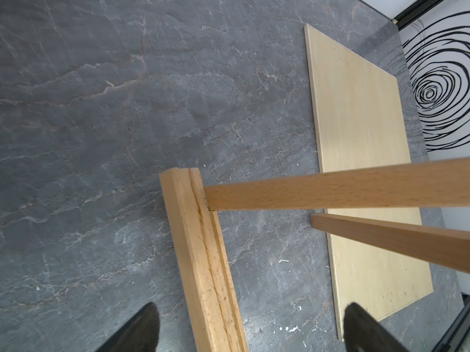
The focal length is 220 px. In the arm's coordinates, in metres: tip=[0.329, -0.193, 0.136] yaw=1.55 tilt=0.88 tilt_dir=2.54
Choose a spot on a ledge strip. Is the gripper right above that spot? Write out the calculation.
Ledge strip: pixel (205, 258)
Where the gripper would land: (196, 283)
Gap right in the picture ≈ 0.006 m
Gap up in the picture ≈ 0.015 m
Picture right, in the arm's axes = (cos(yaw), sin(yaw)) = (cos(1.55), sin(1.55)) = (0.021, 1.000)
Picture up, in the arm's axes = (-sin(yaw), cos(yaw)) = (-1.000, 0.021)
Move = gap right × picture right + gap up × picture up = 0.006 × (0.021, 1.000) + 0.015 × (-1.000, 0.021) = (-0.015, 0.006) m
New position = tip + move = (0.329, -0.193) + (-0.015, 0.006) = (0.314, -0.187) m
Distance to move = √((-0.015)² + 0.006²) = 0.016 m
Lined up (within 0.02 m)? 0.016 < 0.02, so yes
